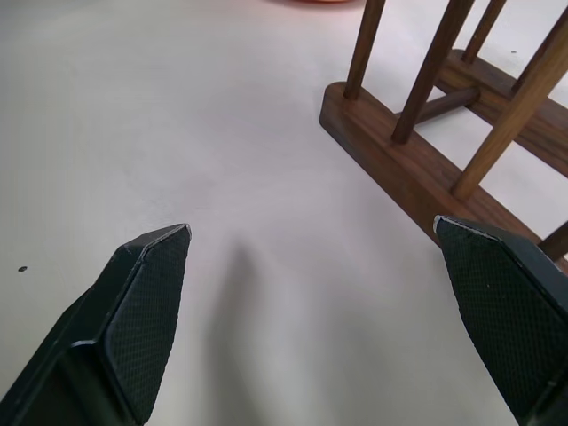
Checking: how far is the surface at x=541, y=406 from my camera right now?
The surface at x=541, y=406 lies at roughly 6.1 centimetres from the camera.
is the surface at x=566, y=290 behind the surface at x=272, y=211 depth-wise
Nope
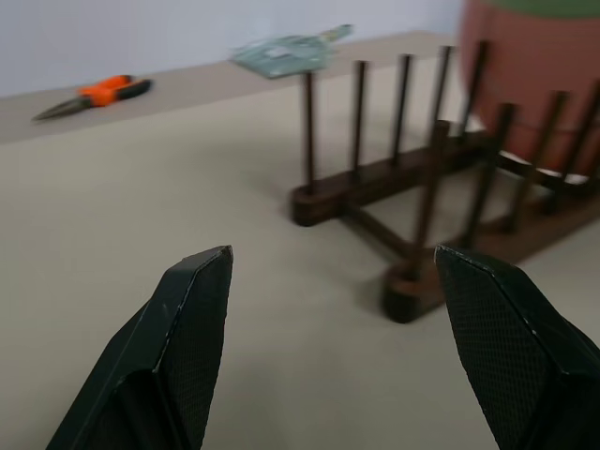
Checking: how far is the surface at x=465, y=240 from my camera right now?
The surface at x=465, y=240 lies at roughly 18.9 centimetres from the camera.
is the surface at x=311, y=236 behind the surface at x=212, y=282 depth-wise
Yep
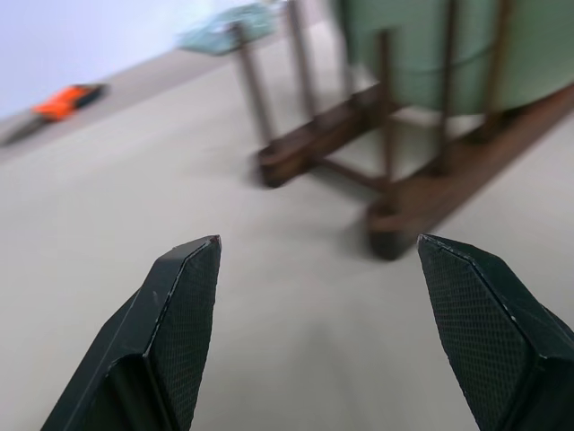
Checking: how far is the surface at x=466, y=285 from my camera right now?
The surface at x=466, y=285 lies at roughly 7.7 centimetres from the camera.
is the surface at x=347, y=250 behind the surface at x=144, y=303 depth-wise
Yep
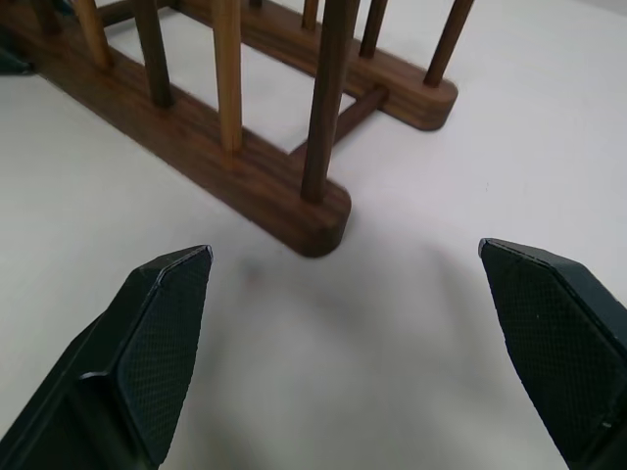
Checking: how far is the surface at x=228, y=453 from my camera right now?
The surface at x=228, y=453 lies at roughly 9.9 centimetres from the camera.
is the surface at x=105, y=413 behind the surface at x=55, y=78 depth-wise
Nope
